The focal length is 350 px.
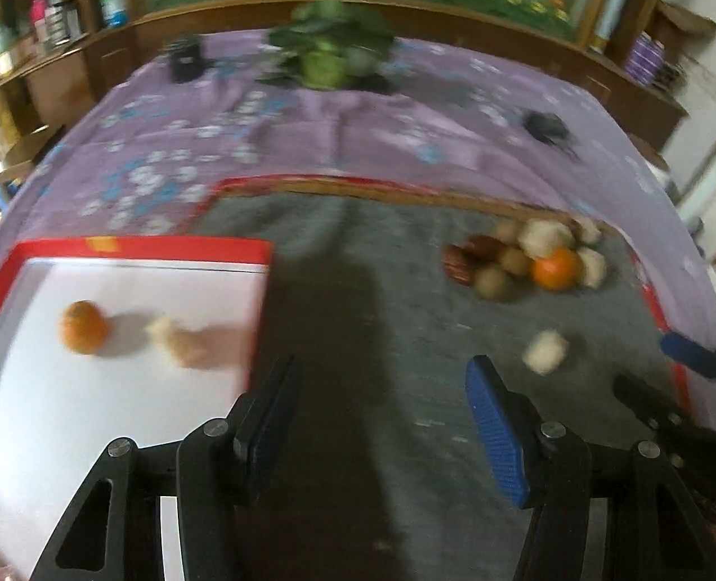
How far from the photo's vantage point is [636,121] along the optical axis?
0.99m

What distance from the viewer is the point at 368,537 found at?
13.8 cm

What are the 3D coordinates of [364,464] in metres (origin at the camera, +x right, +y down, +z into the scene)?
(0.002, 0.088, 0.159)

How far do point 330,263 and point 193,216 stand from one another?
116 millimetres

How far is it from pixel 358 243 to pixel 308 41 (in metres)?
0.26

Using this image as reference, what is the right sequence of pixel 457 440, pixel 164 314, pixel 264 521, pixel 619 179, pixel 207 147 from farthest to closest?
pixel 619 179 > pixel 207 147 > pixel 164 314 > pixel 457 440 > pixel 264 521

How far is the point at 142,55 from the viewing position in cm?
97.9

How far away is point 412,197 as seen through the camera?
0.856 feet

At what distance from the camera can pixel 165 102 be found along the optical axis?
1.174ft

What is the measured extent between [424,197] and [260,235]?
0.421 feet

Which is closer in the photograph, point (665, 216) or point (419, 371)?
point (419, 371)

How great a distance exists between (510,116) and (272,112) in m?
0.30

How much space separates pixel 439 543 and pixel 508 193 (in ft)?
0.90

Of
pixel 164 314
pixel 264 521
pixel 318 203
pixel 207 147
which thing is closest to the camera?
pixel 264 521

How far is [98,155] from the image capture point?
29.5 cm

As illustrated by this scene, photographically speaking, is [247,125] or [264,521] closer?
[264,521]

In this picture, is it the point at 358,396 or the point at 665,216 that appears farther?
the point at 665,216

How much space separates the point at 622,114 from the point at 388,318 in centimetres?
153.3

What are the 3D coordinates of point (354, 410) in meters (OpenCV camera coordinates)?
(-0.002, 0.063, 0.175)

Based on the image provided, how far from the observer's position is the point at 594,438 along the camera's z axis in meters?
0.17

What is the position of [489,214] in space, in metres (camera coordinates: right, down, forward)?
(0.105, -0.061, 0.260)

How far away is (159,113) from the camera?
1.124 feet

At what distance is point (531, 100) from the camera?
430mm
